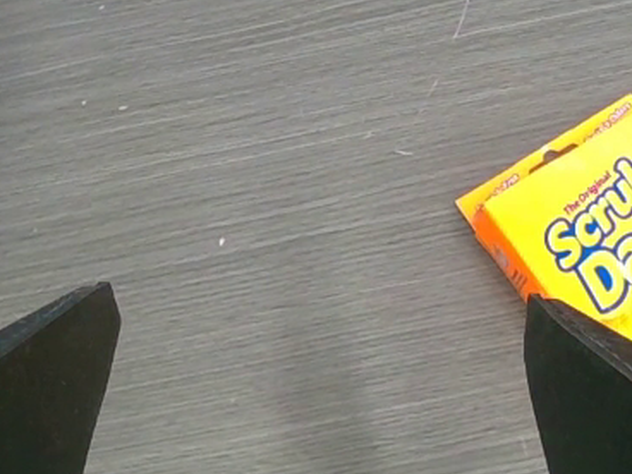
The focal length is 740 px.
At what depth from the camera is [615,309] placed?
28.0 centimetres

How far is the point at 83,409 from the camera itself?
13.6 centimetres

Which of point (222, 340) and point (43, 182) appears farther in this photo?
point (43, 182)

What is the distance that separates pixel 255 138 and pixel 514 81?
13.0 centimetres

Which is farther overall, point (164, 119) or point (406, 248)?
point (164, 119)

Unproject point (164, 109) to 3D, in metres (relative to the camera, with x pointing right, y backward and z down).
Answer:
(-0.077, -0.377, -0.065)

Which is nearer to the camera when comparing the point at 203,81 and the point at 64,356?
the point at 64,356

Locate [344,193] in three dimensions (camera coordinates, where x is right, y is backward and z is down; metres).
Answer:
(0.013, -0.352, -0.021)

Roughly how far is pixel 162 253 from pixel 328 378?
0.324ft

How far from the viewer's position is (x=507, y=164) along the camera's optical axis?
0.35m

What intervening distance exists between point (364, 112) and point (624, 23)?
0.14 meters

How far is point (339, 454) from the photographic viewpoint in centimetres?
31.5

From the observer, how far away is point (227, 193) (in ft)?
1.18

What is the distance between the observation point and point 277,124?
0.37 metres

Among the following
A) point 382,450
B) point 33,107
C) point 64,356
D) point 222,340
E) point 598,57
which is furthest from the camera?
point 33,107

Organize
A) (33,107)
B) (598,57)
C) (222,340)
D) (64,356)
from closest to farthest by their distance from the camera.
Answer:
(64,356) → (222,340) → (598,57) → (33,107)

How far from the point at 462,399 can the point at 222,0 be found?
0.24 meters

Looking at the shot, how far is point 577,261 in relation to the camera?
11.28 inches

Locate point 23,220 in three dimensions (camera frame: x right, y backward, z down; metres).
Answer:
(-0.143, -0.365, -0.008)

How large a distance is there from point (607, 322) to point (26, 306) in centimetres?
25.7

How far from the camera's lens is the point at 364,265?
34.0 cm

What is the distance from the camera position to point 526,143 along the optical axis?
0.35 m

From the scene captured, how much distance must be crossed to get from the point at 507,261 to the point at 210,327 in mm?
135
